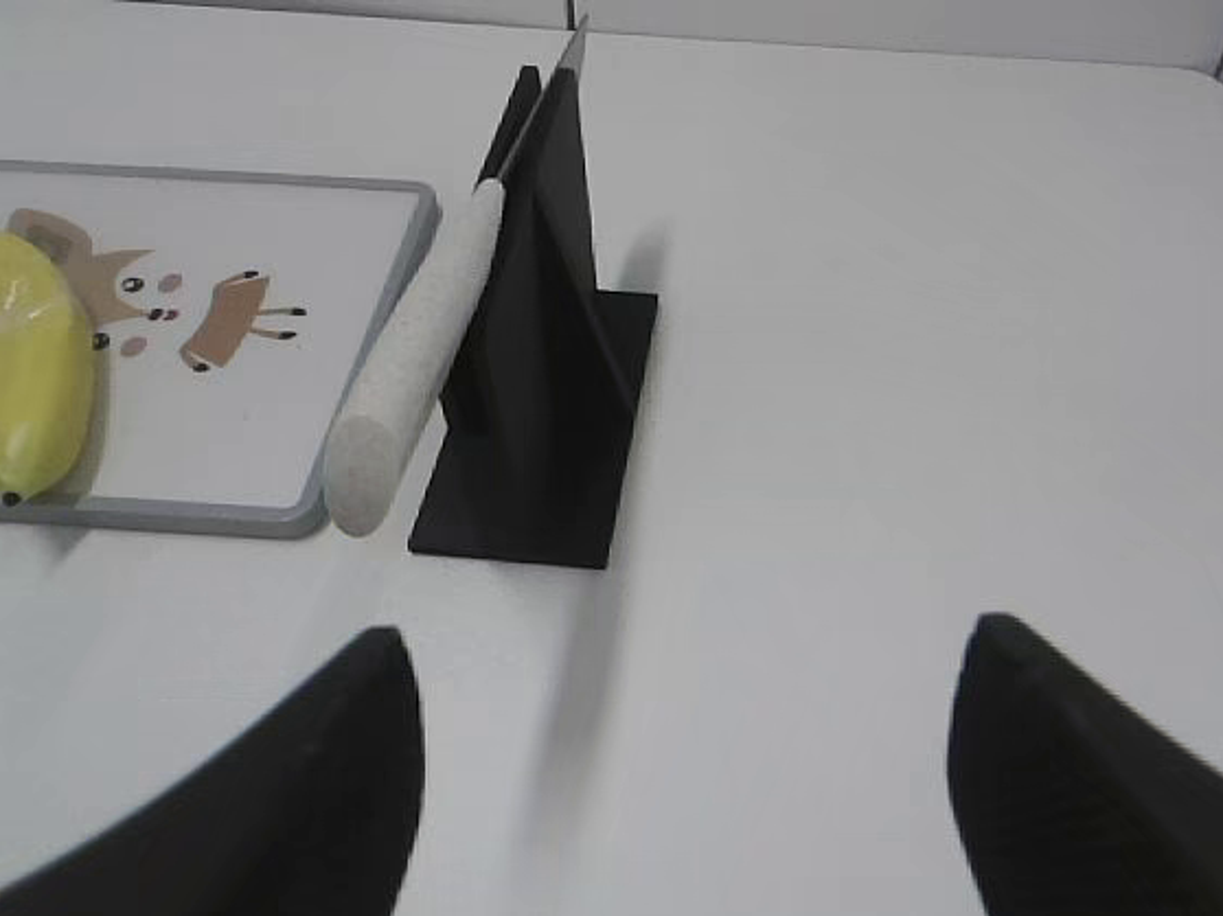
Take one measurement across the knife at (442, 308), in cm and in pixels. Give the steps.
Actual span ≈ 2.0 cm
Edge pixels: (404, 292), (470, 321)
Span in pixels = √((470 - 404)² + (321 - 292)²) = 72 px
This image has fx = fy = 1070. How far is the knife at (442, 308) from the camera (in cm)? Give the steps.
Distance = focal length × actual span / span in pixels = 1070 × 2.0 / 72 = 29.7 cm
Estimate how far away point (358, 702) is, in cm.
10.1
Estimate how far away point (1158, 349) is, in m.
0.489
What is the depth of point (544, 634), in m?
0.399
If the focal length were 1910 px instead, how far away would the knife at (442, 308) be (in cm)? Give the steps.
Distance = focal length × actual span / span in pixels = 1910 × 2.0 / 72 = 53.1 cm
